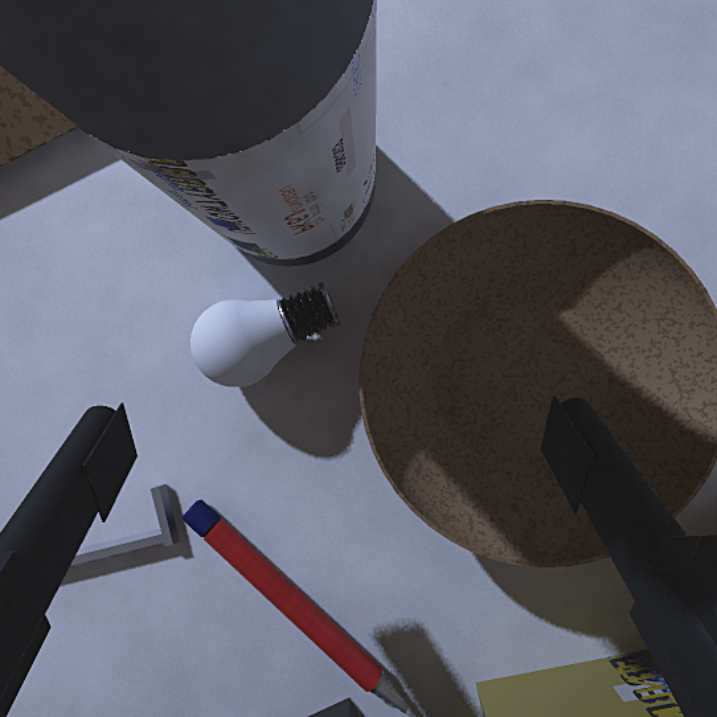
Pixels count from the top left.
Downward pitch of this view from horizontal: 88 deg
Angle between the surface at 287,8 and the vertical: 29 deg
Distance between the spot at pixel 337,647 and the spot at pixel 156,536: 3.0in
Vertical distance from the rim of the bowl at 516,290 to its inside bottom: 1.0in
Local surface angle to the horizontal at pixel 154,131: 90 deg
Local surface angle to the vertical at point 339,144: 0 deg
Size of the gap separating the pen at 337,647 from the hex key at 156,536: 0.2in
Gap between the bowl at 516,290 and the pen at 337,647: 2.3in
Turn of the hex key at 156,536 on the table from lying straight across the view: 15 deg
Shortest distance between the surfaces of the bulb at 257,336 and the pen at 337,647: 1.8in
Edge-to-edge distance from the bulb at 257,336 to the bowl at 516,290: 0.5in
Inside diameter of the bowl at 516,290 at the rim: 4.4in
